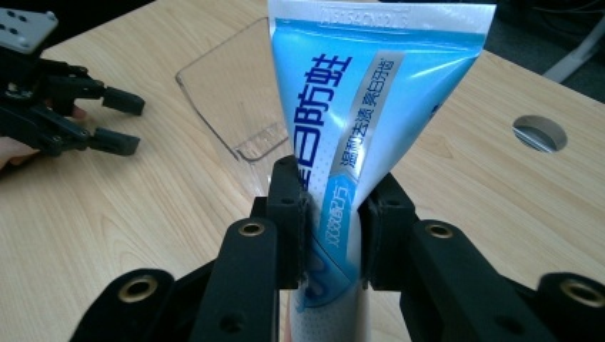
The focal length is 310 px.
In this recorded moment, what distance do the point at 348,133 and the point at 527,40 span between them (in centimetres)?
171.0

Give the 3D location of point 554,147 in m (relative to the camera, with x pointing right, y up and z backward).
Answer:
(0.256, 0.024, -0.313)

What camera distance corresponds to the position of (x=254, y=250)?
6.5cm

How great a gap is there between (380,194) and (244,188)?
0.717 ft

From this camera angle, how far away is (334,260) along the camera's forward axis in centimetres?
8.4

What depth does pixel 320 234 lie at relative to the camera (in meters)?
0.084

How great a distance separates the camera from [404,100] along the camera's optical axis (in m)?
0.078

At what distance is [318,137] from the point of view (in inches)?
3.28

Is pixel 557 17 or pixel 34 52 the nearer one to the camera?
pixel 34 52

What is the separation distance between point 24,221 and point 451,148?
1.368 ft

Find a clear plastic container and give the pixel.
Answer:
[236,107]

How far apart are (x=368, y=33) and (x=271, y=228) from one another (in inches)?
2.30

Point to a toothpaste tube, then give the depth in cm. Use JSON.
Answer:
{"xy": [364, 100], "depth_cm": 8.1}

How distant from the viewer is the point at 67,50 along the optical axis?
432mm

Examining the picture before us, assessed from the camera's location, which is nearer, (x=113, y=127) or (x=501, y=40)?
(x=113, y=127)

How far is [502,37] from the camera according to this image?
1.377 meters

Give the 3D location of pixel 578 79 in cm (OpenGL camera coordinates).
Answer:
(110.0, 36.5, -122.5)

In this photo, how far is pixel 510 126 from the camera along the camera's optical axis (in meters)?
0.320

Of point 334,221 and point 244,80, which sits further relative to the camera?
point 244,80
